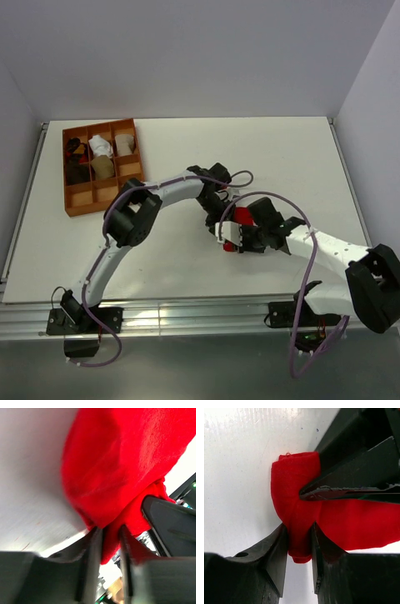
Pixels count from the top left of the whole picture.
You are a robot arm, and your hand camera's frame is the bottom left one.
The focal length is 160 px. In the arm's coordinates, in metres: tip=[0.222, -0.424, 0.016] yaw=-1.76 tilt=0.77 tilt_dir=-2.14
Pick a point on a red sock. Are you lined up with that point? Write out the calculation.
Red sock: pixel (125, 460)
Going straight down, the gripper lands at: (110, 526)
Error right in the image ≈ 0.016 m
Error up in the image ≈ 0.075 m
Image right, in the arm's axes = (cos(yaw), sin(yaw)) = (cos(-1.76), sin(-1.76)) = (-0.188, -0.982)
Image up, in the arm's axes = (-sin(yaw), cos(yaw)) = (0.982, -0.188)
Move = error right * image right + error up * image up = 0.016 * (-0.188, -0.982) + 0.075 * (0.982, -0.188) = (0.071, -0.030) m
Goal = tip + move = (0.222, -0.424) + (0.071, -0.030) = (0.293, -0.454) m
Length of the move = sqrt(0.071^2 + (-0.030)^2) = 0.077 m
Lined up (within 0.02 m)? 0.077 >= 0.02, so no
